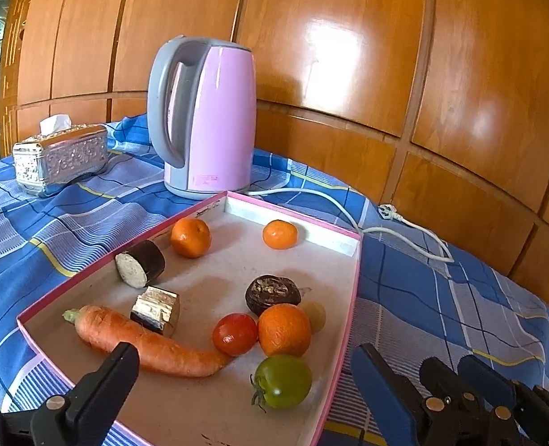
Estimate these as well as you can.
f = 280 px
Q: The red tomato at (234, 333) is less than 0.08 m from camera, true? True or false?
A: false
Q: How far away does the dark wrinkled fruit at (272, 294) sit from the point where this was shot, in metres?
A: approx. 0.204 m
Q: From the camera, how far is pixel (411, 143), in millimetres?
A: approx. 496 mm
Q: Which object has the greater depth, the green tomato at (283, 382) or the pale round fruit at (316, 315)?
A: the pale round fruit
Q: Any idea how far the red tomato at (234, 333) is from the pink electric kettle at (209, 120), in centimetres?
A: approx. 29.8 cm
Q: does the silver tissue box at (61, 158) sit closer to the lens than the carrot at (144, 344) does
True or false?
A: false
